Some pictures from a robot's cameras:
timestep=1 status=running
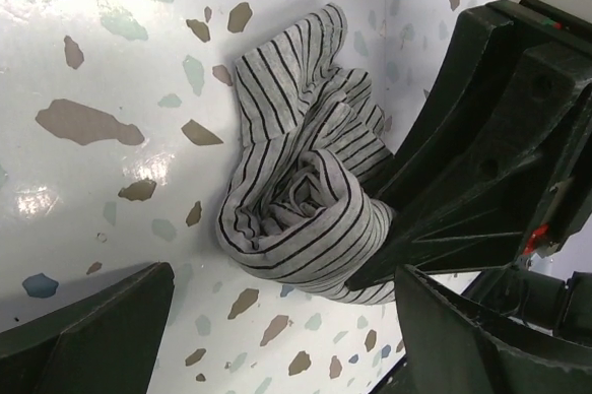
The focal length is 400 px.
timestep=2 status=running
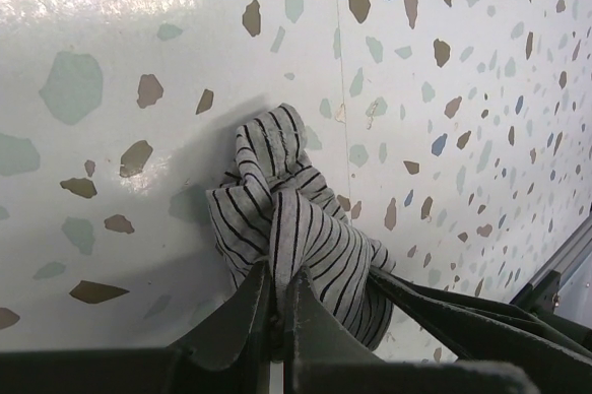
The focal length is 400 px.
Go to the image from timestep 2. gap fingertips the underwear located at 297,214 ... 0.025 metres
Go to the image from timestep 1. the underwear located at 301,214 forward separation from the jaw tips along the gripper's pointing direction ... 0.028 metres
